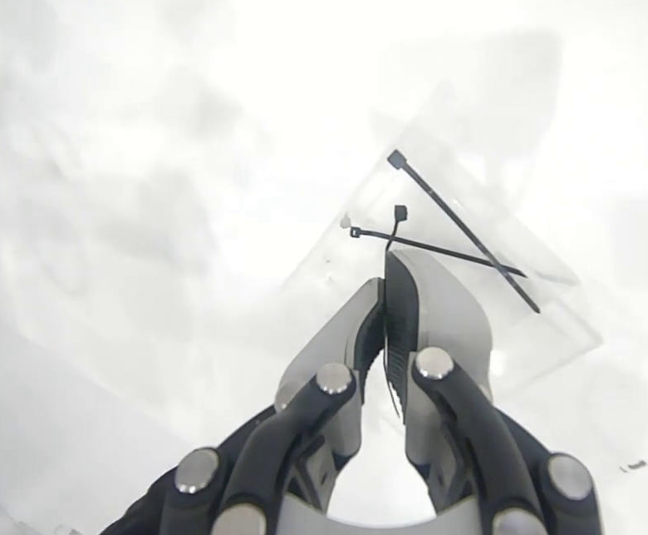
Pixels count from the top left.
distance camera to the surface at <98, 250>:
27.5 cm
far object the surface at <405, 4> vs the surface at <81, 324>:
the surface at <81, 324>
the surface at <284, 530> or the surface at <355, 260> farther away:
the surface at <355, 260>
